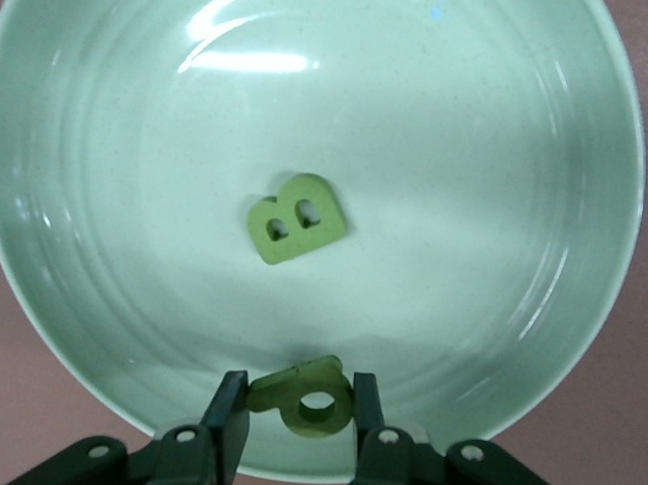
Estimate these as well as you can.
[request] Give the depth of the green plate at (x=521, y=121) relative to the camera. Use meters.
[reply] About 0.145 meters.
[request] how far away is pixel (x=287, y=404) from the camera in this shot
Use meters.
[reply] About 0.152 meters.
[request] From where the camera stands, is pixel (x=316, y=173) or pixel (x=625, y=464) closer?
[reply] Pixel (x=316, y=173).
[request] What is the distance between the camera and pixel (x=501, y=190) in meters?
[reply] About 0.154 meters.
[request] Tell me which of pixel (x=561, y=116) and pixel (x=379, y=236) sits nearer to the lens.
[reply] Pixel (x=561, y=116).
[request] camera to pixel (x=450, y=437) distance pls
Use meters.
[reply] About 0.164 meters.
